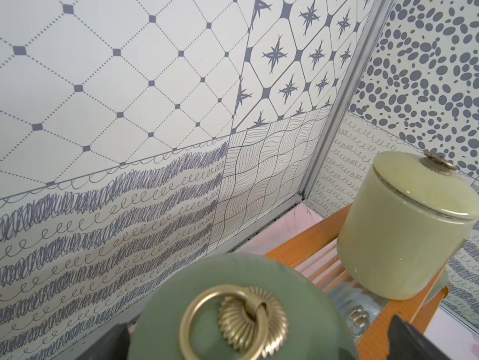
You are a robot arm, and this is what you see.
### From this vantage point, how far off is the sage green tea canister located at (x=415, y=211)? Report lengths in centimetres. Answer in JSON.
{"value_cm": 17.2}

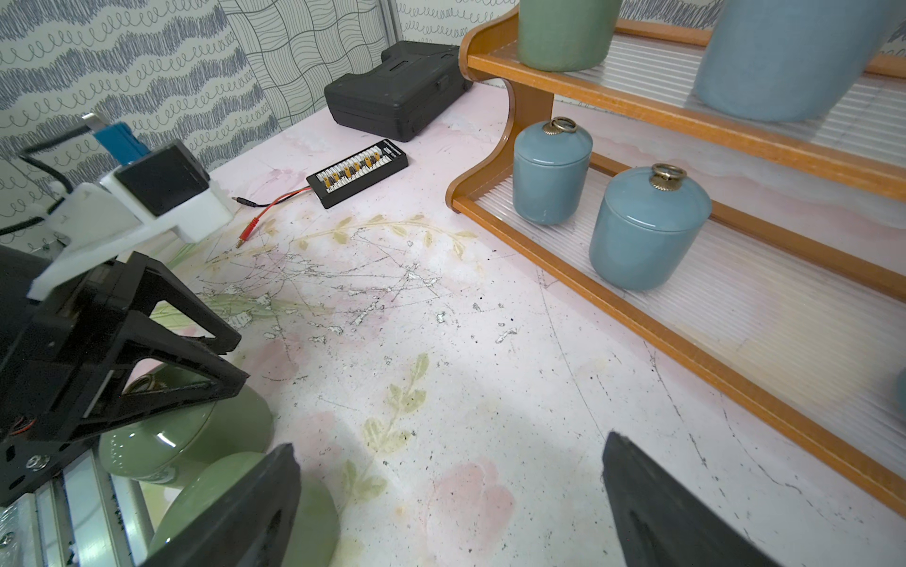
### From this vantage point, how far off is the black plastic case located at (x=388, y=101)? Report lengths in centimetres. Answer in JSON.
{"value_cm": 49.8}

